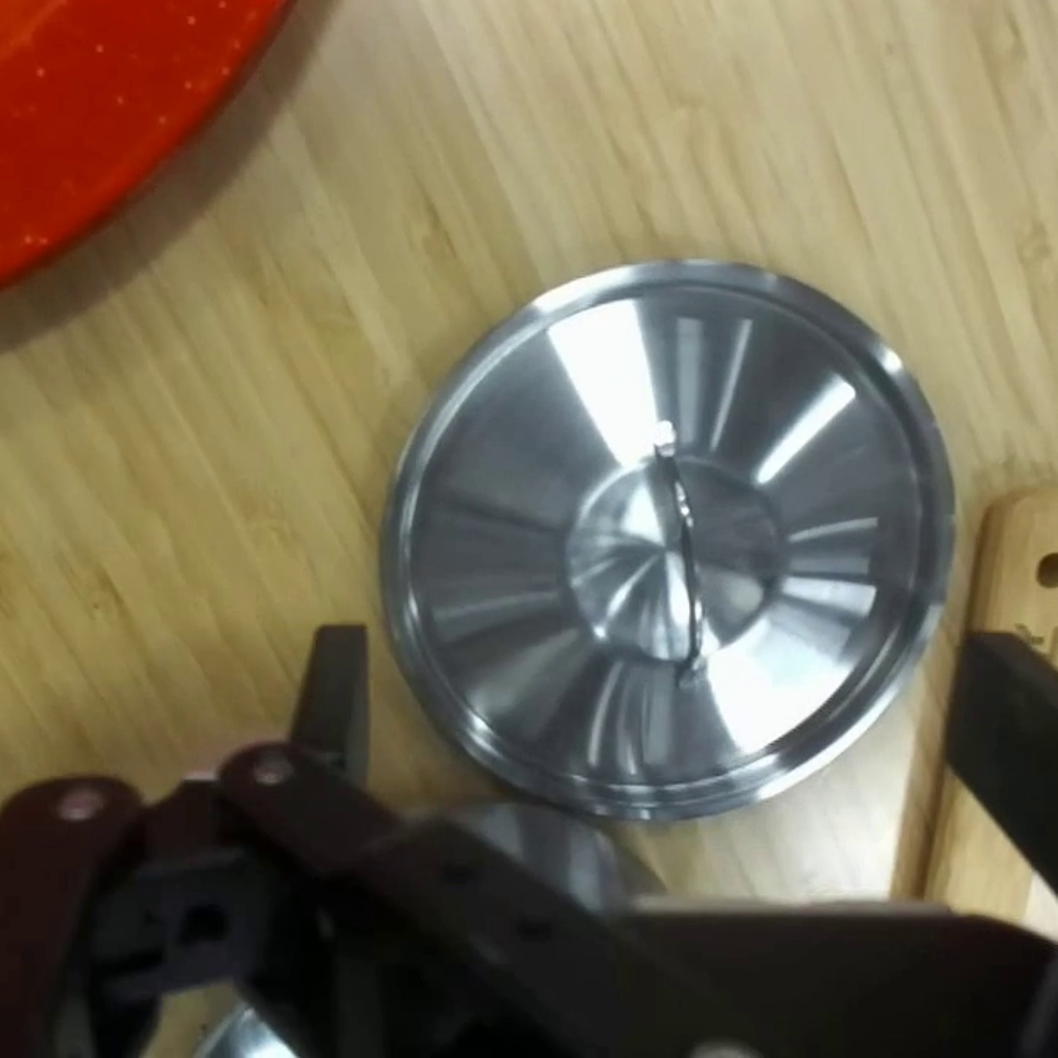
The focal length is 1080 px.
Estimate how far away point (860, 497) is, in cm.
22.9
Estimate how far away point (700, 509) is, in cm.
22.8
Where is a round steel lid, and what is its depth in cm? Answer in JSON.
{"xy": [484, 544], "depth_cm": 22.7}
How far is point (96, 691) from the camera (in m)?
0.236
